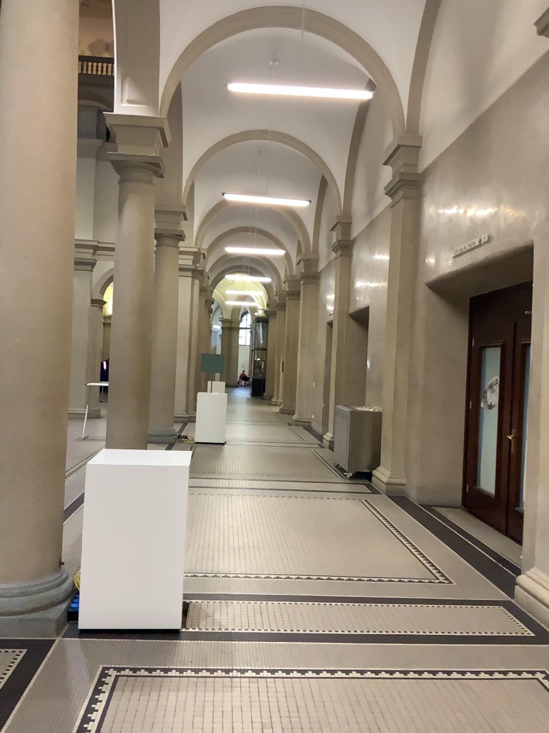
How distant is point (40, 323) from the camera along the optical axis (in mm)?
3676

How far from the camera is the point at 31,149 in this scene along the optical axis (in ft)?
12.0

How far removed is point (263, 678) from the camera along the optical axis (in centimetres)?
316

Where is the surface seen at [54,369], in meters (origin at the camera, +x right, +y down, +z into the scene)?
(-1.35, 0.07, 3.76)

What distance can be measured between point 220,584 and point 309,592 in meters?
0.64

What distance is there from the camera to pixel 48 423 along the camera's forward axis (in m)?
3.75

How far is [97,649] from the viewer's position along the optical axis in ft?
11.0

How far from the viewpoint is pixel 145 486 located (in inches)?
144

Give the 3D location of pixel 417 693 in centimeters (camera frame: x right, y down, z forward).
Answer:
(73, 169, 308)

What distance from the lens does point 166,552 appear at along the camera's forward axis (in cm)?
362

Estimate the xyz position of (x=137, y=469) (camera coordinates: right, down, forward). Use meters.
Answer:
(-0.82, 0.67, 3.68)

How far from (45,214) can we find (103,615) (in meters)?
2.41

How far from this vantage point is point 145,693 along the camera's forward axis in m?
2.97

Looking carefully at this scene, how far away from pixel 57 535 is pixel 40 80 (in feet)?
9.13

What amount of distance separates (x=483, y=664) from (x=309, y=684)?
1.02 m

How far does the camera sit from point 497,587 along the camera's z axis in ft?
15.2
